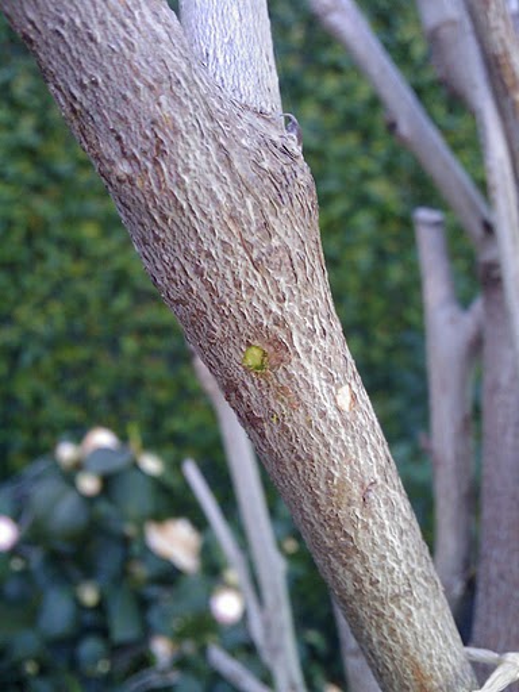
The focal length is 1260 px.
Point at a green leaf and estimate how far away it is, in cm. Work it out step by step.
Location: (123, 615)
Endpoints: (120, 585), (127, 642)
Apparent size = sqrt((127 - 120)^2 + (642 - 585)^2) = 57 px
Physical size ≈ 5.7 cm
Depth = focal length * physical size / apparent size = 1260 * 5.7 / 57 = 126.0 cm
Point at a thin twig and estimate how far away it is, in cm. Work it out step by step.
Location: (227, 549)
Endpoints: (189, 460), (264, 649)
Apparent size = sqrt((264 - 189)^2 + (649 - 460)^2) = 203 px
Physical size ≈ 15.5 cm
Depth = focal length * physical size / apparent size = 1260 * 15.5 / 203 = 96.2 cm
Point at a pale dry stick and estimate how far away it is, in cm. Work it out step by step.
Location: (449, 403)
Endpoints: (435, 211), (454, 611)
Apparent size = sqrt((454 - 435)^2 + (611 - 211)^2) = 400 px
Physical size ≈ 30.8 cm
Depth = focal length * physical size / apparent size = 1260 * 30.8 / 400 = 97.0 cm
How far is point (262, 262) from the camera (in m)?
0.64
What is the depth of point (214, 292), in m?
0.64
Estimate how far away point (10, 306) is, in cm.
169.5
